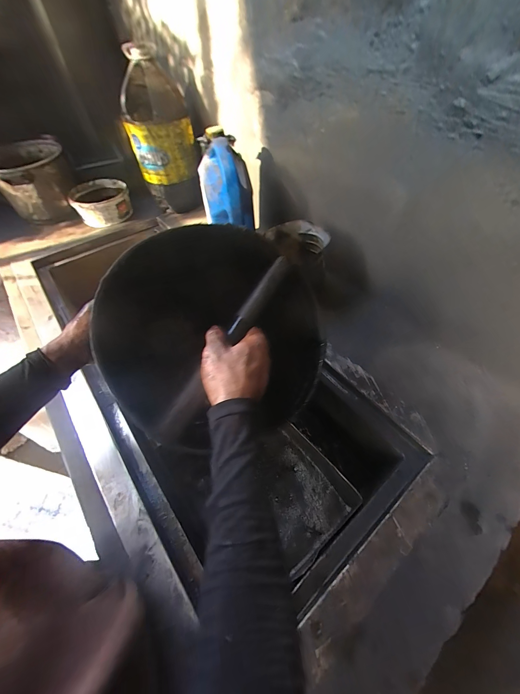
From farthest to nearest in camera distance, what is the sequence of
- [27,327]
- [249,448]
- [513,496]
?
[27,327] → [513,496] → [249,448]

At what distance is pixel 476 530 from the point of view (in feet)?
1.346

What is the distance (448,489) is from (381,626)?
0.735 feet

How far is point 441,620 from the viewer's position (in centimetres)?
34.6

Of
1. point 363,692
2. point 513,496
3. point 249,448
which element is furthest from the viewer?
point 513,496

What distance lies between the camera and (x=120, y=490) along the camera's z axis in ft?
1.483

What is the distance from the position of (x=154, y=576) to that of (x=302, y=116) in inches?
35.50

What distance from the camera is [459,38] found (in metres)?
0.360

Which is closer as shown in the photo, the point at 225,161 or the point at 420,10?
the point at 420,10

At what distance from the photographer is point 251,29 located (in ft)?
2.026

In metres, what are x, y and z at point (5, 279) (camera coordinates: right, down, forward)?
(-0.756, -0.201, 0.797)

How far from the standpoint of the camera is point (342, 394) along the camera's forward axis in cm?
59.5

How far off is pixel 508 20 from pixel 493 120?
0.097 metres

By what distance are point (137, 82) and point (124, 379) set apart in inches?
33.86

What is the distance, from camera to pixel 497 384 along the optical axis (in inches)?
20.86

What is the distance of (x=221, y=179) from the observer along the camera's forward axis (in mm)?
610

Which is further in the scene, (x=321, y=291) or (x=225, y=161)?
(x=321, y=291)

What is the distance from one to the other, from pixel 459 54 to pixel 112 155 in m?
1.142

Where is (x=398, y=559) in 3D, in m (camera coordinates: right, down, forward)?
(0.201, 0.308, 0.389)

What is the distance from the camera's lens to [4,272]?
815mm

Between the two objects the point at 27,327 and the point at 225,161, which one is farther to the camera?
the point at 27,327

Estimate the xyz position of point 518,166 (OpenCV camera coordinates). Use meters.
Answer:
(0.371, -0.258, 0.385)

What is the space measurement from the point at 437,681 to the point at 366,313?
25.48 inches
